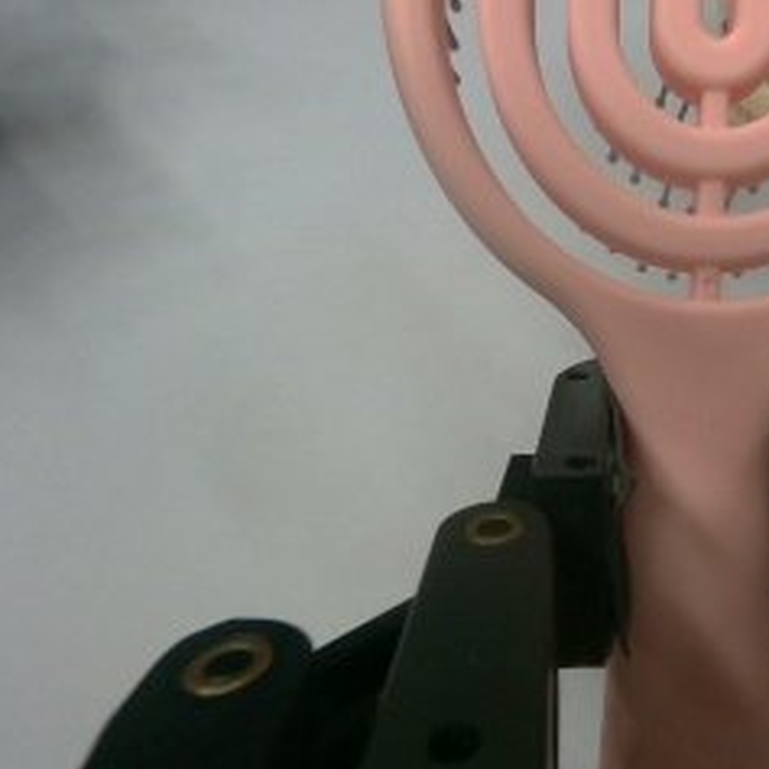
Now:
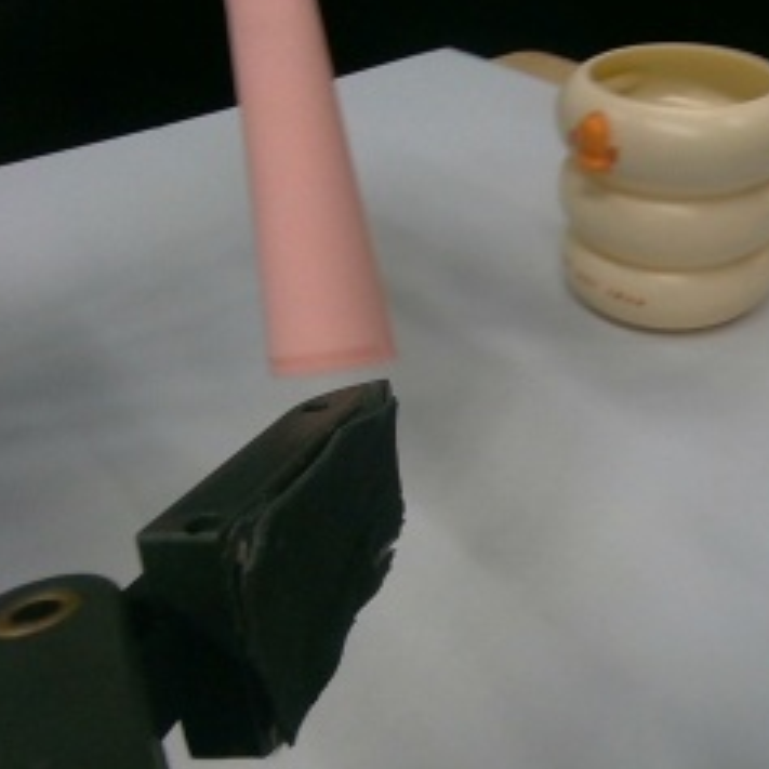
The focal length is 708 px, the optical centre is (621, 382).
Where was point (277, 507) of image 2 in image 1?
on the gripper
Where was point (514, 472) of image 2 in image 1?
hidden
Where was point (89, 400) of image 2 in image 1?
[151, 257]
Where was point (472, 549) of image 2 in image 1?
hidden
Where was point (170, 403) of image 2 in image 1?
[242, 265]
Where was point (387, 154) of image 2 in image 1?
out of view
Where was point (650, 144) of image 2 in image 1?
out of view
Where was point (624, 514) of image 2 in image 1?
out of view
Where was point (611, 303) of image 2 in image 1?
out of view
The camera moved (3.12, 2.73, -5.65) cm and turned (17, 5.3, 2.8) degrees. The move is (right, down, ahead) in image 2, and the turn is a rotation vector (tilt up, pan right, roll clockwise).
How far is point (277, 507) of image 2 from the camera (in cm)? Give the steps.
Match in image 1: it moves with the camera, so can't triangulate
Depth ≈ 6.5 cm
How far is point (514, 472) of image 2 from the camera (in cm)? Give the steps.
Match in image 1: hidden, so can't triangulate
Depth ≈ 25.3 cm
